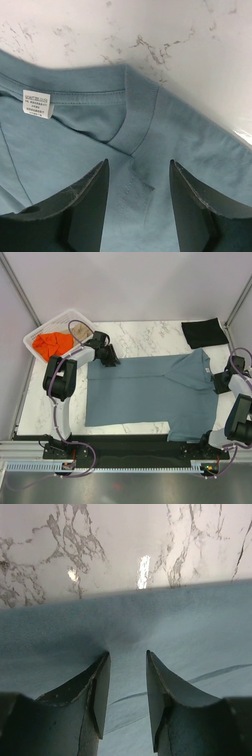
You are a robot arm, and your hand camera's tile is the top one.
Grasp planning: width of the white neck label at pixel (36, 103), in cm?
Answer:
Just about 2.6 cm.
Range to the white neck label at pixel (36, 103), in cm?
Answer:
About 18.2 cm from the camera.
